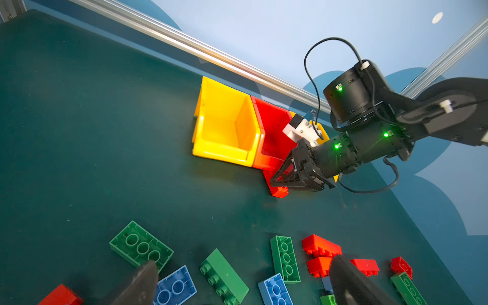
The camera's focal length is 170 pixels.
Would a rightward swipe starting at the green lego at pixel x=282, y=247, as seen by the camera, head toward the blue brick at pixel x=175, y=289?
No.
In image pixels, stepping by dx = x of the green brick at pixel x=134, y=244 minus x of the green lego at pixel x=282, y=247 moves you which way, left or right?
Left.
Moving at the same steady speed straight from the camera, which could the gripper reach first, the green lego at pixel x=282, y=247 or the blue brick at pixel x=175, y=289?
The blue brick.
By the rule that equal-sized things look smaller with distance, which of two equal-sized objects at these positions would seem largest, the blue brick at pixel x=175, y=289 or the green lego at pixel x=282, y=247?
The blue brick.
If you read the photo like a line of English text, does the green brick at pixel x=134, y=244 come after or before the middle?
Before.
